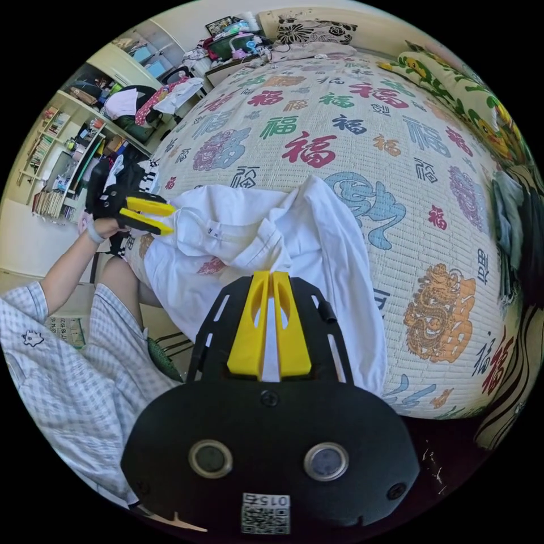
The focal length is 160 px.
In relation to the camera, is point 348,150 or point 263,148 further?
point 263,148

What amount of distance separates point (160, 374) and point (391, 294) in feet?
1.785

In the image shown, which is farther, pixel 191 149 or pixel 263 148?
pixel 191 149

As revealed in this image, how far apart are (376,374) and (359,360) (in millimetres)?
44

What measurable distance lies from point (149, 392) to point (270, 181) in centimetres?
55.1

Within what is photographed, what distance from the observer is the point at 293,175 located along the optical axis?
0.972 ft

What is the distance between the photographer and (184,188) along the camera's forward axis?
0.400 metres

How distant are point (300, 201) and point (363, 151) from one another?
8.49 inches

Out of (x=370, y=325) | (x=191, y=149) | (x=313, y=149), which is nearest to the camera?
(x=370, y=325)

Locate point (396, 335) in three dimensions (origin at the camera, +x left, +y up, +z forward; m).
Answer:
(-0.218, -0.100, 0.211)

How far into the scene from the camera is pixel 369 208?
0.802 feet

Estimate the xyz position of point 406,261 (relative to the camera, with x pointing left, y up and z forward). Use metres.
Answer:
(-0.240, 0.027, 0.218)

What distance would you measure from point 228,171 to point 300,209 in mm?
244

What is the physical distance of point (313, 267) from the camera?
253 millimetres

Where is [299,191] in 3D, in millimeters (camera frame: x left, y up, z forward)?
(-54, 154, 263)

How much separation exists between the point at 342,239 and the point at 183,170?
0.538 meters

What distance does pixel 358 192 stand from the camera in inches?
9.99

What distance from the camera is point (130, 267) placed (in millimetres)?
490

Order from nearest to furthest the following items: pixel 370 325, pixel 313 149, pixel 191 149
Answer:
pixel 370 325, pixel 313 149, pixel 191 149

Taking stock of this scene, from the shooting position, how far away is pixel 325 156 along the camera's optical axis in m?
0.280

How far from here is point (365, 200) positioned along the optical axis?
24.8cm

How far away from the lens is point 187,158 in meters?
0.423

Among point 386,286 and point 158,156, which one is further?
point 158,156
